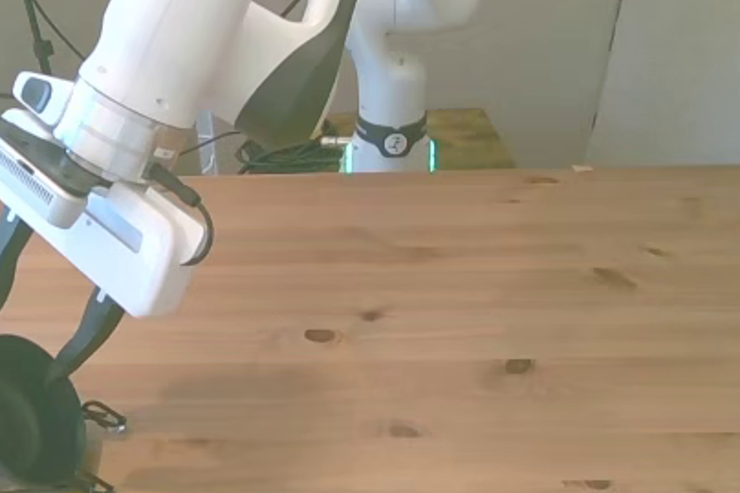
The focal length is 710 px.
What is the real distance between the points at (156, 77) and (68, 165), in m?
0.092
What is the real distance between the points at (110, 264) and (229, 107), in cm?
15.6
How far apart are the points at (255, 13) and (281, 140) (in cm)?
9.9
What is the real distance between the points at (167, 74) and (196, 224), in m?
0.101
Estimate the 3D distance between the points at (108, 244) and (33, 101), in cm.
11.8
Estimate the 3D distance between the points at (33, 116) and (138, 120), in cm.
10.0
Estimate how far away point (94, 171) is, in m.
0.497
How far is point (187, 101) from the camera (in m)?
0.491
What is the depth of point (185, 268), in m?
0.501
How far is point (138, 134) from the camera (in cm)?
47.8
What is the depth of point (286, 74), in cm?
54.2
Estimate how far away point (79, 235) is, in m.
0.513
